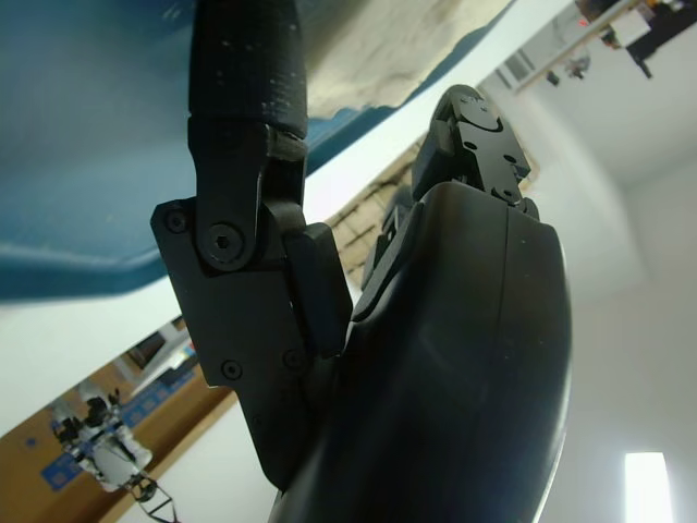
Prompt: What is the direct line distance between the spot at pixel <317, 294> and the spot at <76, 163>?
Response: approximately 0.08 metres

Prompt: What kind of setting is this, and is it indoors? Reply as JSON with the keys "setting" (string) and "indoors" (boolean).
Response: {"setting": "room with white walls and robotic equipment", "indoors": true}

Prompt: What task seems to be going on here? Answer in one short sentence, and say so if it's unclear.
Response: The exact task is unclear, but a black robotic hand is positioned near a blue container-like object.

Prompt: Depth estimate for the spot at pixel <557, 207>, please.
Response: approximately 3.32 metres

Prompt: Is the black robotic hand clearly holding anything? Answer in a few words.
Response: No, nothing clearly held

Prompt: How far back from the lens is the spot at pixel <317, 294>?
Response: approximately 0.08 metres

